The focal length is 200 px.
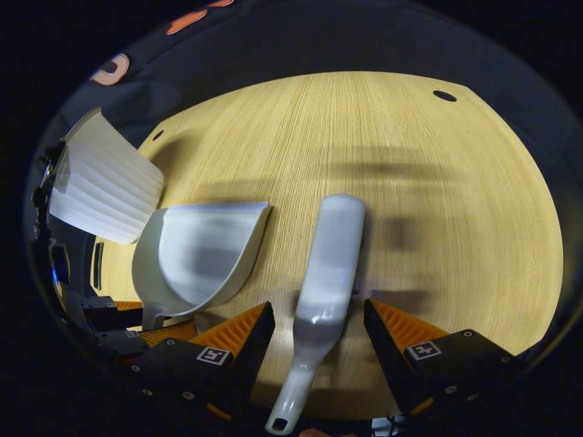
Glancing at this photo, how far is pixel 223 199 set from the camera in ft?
0.804

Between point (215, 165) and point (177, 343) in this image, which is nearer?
point (177, 343)

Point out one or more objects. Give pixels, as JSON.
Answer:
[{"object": "grey broom", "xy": [331, 255]}, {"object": "bin", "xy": [104, 182]}, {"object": "dustpan", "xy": [201, 255]}]

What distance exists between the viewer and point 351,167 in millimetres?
211

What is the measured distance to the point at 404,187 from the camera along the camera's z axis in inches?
7.15

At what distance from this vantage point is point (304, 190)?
0.213 m

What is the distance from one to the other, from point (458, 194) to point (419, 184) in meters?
0.053

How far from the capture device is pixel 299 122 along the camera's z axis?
0.278 m

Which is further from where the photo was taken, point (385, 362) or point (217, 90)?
point (217, 90)

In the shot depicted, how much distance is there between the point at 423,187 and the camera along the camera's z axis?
175 mm

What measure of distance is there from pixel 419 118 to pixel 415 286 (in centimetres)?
28.5

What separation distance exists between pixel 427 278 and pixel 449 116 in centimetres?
32.1

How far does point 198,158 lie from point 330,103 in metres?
0.262

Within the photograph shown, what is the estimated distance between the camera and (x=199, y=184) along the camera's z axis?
27.5 centimetres

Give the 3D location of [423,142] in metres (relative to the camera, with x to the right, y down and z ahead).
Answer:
(0.174, -0.119, 0.200)

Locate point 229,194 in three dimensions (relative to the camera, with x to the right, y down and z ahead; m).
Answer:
(-0.082, -0.036, 0.246)

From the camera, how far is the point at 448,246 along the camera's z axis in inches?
5.57

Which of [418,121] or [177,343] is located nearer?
[177,343]
